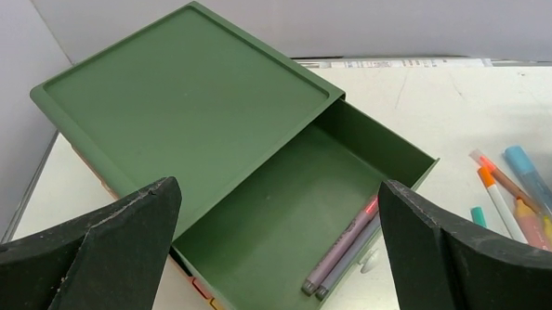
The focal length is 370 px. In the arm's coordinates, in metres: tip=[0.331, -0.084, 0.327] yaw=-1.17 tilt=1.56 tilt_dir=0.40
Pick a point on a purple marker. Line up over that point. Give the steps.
Purple marker: pixel (366, 214)
Spot straight below the gripper: (276, 304)
Offset right in the picture ≈ 0.075 m
Offset up in the picture ≈ 0.068 m
Picture right, in the arm's axes = (cos(yaw), sin(yaw)) = (cos(-1.17), sin(-1.17)) = (0.390, -0.921)
Picture up, in the arm's axes = (-sin(yaw), cos(yaw)) = (0.921, 0.390)
Move = offset right * picture right + offset up * picture up = 0.075 * (0.390, -0.921) + 0.068 * (0.921, 0.390) = (0.092, -0.043) m
Goal = tip + move = (0.331, -0.084) + (0.092, -0.043) = (0.423, -0.127) m
Length of the move = sqrt(0.092^2 + (-0.043)^2) = 0.102 m
Already lined up (within 0.02 m)? 0.102 >= 0.02, so no
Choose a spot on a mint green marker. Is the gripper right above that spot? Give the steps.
Mint green marker: pixel (476, 212)
Spot straight below the gripper: (276, 304)
Offset right in the picture ≈ 0.258 m
Offset up in the picture ≈ 0.152 m
Picture right, in the arm's axes = (cos(yaw), sin(yaw)) = (cos(-1.17), sin(-1.17)) = (0.390, -0.921)
Picture up, in the arm's axes = (-sin(yaw), cos(yaw)) = (0.921, 0.390)
Move = offset right * picture right + offset up * picture up = 0.258 * (0.390, -0.921) + 0.152 * (0.921, 0.390) = (0.241, -0.178) m
Goal = tip + move = (0.331, -0.084) + (0.241, -0.178) = (0.572, -0.262) m
Length of the move = sqrt(0.241^2 + (-0.178)^2) = 0.300 m
Lined up (within 0.02 m)? 0.300 >= 0.02, so no
